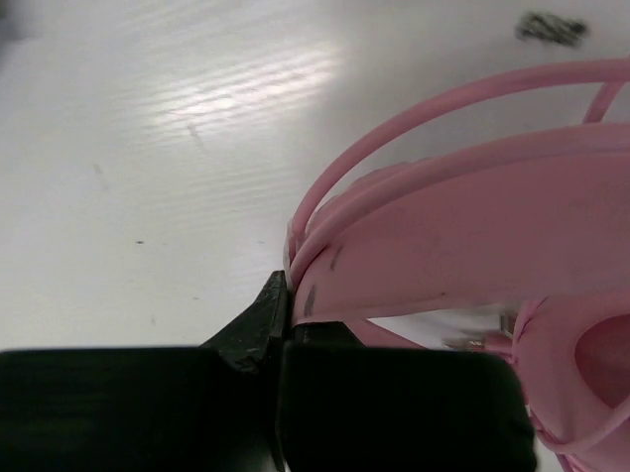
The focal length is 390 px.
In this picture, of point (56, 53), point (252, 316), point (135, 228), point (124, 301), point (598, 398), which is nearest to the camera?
point (252, 316)

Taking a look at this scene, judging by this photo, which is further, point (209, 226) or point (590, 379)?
point (209, 226)

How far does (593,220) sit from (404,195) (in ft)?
0.141

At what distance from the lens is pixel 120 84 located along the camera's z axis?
199mm

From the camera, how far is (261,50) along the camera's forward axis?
185 mm

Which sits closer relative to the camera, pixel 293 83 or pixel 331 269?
pixel 331 269

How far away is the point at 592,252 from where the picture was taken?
0.085 m

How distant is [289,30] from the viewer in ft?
0.591

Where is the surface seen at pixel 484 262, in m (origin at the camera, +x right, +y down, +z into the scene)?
(0.039, 0.006, 0.090)

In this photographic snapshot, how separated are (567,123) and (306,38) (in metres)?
0.130

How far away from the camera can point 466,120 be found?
7.45 inches

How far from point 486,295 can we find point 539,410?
0.140 metres

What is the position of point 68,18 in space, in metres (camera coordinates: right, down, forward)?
(-0.119, -0.106, 0.188)

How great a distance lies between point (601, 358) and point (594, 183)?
0.435 ft

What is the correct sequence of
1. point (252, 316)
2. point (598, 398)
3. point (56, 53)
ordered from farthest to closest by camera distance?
point (56, 53), point (598, 398), point (252, 316)

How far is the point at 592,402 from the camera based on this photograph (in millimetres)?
171

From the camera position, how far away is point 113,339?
0.912 ft

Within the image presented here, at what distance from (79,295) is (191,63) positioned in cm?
17.5

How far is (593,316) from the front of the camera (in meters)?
0.186

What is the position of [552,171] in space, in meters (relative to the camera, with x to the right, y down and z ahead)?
(0.057, -0.016, 0.093)

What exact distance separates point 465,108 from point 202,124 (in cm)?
13.2

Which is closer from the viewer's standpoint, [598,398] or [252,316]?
[252,316]

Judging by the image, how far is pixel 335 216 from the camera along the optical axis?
107 millimetres
